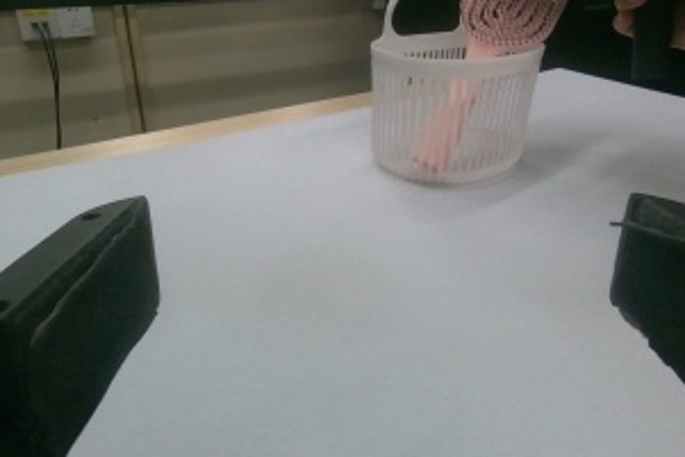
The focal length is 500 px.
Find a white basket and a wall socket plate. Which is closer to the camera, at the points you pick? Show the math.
White basket: at (435, 87), depth ~ 32.7 cm
Wall socket plate: at (67, 19), depth ~ 124.8 cm
Compare the depths: 32.7 < 124.8
Answer: white basket
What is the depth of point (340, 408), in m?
0.193
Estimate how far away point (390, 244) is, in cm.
29.5
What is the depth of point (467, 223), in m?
0.318
